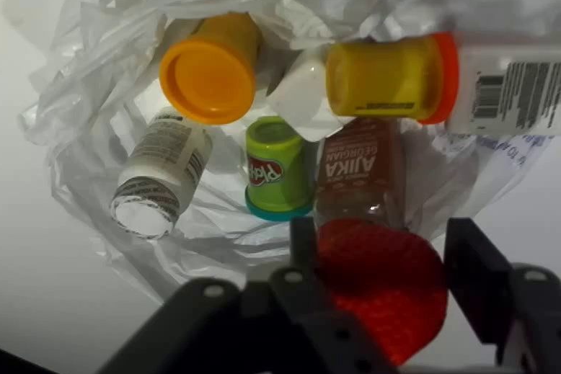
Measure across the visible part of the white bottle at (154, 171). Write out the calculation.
Actual size ≈ 4.4 cm
Endpoints: (129, 157), (193, 193)
Size in pixels = √((193 − 129)² + (193 − 157)²) = 73 px
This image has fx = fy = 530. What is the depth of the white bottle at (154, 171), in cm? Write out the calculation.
Depth = focal length × actual size ÷ size in pixels = 530 × 4.4 ÷ 73 = 31.9 cm
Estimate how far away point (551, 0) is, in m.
0.228
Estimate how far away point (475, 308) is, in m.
0.144
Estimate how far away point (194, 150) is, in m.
0.337
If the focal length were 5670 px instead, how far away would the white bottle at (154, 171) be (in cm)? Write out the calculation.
Depth = focal length × actual size ÷ size in pixels = 5670 × 4.4 ÷ 73 = 341.8 cm
